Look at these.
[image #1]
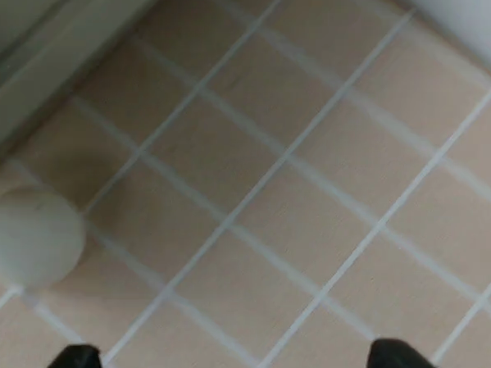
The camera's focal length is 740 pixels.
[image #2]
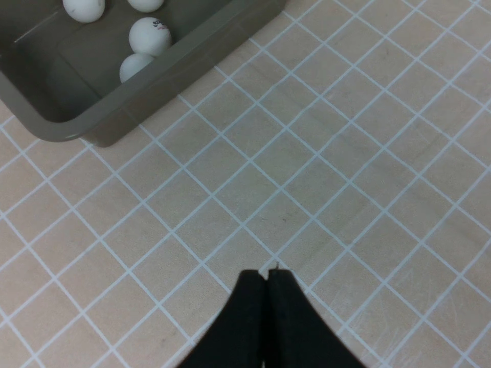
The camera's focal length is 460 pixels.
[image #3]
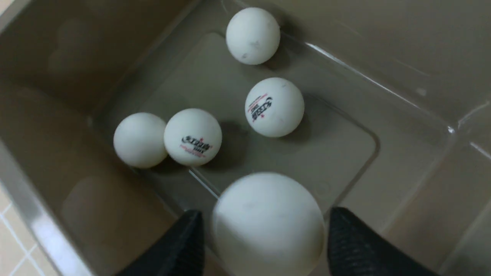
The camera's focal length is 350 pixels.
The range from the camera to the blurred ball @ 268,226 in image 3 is 10.7cm.
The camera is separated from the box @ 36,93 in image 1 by 21.7cm.
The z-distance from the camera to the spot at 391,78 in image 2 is 45.1cm.
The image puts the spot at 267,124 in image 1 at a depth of 30.8cm.
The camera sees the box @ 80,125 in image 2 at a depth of 34.3cm.
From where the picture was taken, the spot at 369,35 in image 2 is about 47.1cm away.
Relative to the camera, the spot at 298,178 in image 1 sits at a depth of 30.3cm.
